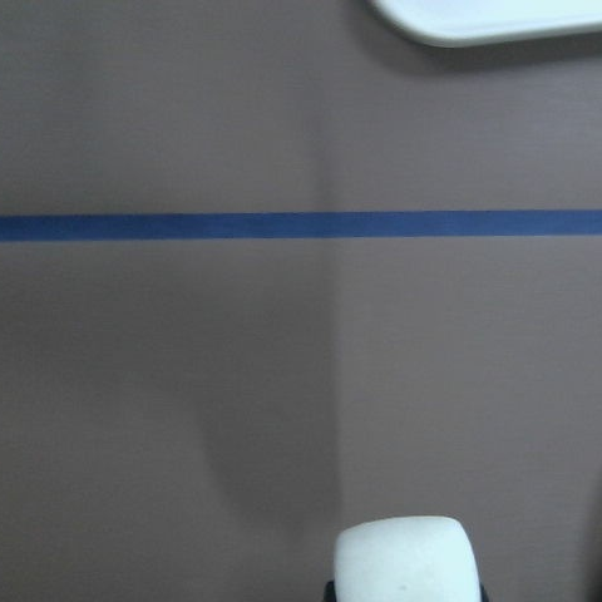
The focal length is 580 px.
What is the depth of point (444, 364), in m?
0.225
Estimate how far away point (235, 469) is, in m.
0.222
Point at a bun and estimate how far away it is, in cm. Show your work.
Pixel: (408, 558)
Edges: (334, 558), (474, 558)
Apparent span = 474 - 334 = 140 px
Physical span ≈ 3.3 cm
Depth = focal length * physical span / apparent span = 580 * 3.3 / 140 = 13.7 cm
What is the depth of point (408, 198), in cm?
22.5
